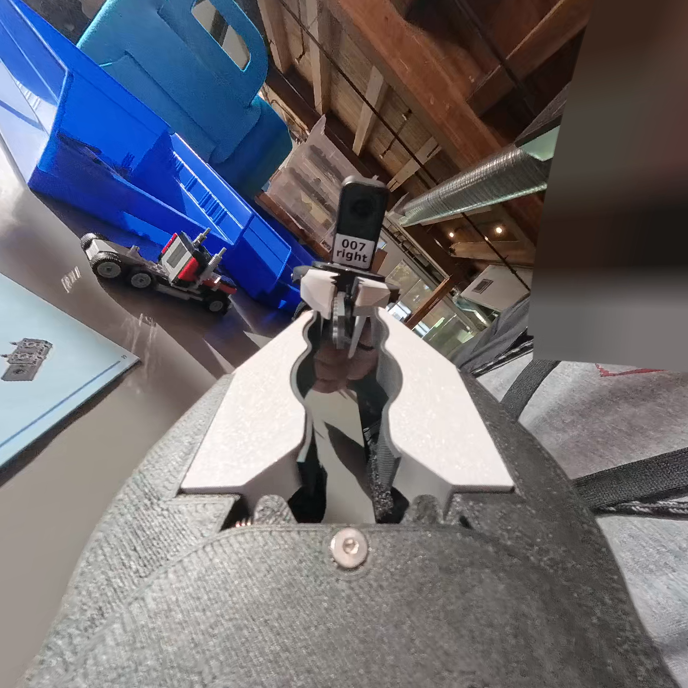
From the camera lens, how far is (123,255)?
0.251m

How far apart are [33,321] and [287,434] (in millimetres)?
186

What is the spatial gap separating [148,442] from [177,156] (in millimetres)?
514

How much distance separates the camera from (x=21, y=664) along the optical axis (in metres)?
0.084

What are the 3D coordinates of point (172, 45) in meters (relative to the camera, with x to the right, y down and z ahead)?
(-0.295, -0.512, 0.525)

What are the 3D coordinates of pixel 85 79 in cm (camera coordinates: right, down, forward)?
(-35.9, -36.5, 42.5)

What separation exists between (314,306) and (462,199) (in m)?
4.170

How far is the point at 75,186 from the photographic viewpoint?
0.907 feet

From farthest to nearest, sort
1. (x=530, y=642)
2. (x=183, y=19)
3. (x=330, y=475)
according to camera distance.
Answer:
(x=183, y=19)
(x=330, y=475)
(x=530, y=642)

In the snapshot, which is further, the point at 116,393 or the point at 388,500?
the point at 388,500

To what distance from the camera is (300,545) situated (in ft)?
0.165

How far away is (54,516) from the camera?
0.370ft

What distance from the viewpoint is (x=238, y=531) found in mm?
52

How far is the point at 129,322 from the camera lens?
0.228m

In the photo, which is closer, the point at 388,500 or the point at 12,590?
the point at 12,590

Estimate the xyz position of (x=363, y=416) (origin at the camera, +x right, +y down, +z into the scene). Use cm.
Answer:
(2.9, 10.7, 42.9)

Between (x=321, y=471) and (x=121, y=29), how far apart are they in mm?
775

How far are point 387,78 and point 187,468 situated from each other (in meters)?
4.580

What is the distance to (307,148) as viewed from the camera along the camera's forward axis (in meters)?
1.690

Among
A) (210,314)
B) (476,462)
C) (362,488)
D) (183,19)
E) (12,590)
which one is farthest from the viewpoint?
(183,19)

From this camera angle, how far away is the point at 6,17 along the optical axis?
0.304 metres

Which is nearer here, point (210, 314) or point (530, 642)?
point (530, 642)

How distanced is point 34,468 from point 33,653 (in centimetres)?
6.2
